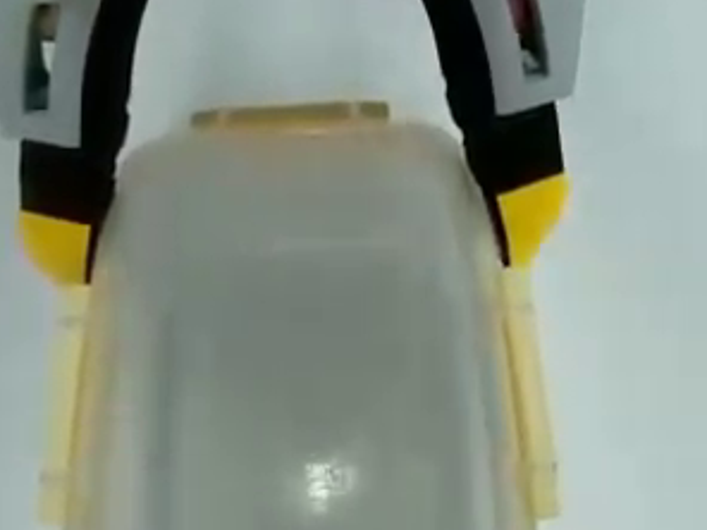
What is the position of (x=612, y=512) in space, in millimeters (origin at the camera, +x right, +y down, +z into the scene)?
(103, 92, 160)

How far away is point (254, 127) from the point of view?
0.483 ft

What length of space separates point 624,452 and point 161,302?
179 mm

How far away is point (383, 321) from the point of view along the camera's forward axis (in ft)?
0.38

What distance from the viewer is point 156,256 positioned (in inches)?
4.77

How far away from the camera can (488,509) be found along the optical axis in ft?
0.32

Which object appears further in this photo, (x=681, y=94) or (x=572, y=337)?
(x=681, y=94)

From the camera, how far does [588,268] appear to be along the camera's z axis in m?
0.21

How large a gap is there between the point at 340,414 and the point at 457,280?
0.143 feet

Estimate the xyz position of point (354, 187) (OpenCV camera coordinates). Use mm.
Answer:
(1, -21, 135)

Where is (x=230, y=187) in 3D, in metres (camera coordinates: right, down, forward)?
(-0.033, -0.021, 0.132)

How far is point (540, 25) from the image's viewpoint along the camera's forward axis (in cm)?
9.1

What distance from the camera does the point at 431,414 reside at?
0.11 m

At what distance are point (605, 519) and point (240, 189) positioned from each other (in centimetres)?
17.5

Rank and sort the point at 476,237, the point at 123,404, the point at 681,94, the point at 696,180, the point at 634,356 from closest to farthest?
1. the point at 123,404
2. the point at 476,237
3. the point at 634,356
4. the point at 696,180
5. the point at 681,94

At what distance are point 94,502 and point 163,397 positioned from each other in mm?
30

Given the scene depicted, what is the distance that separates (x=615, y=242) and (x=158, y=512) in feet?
0.73

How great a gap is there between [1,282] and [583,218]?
0.925 ft

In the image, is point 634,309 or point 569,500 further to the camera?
point 634,309

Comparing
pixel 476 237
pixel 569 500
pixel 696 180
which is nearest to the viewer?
pixel 476 237

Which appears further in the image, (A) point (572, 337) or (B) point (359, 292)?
(A) point (572, 337)

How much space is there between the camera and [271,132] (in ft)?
0.48

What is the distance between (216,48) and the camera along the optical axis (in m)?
0.28
